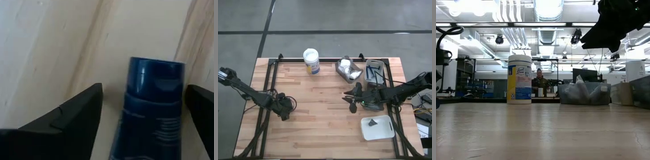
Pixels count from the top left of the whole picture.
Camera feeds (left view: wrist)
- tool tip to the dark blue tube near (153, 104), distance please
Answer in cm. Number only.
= 2.2
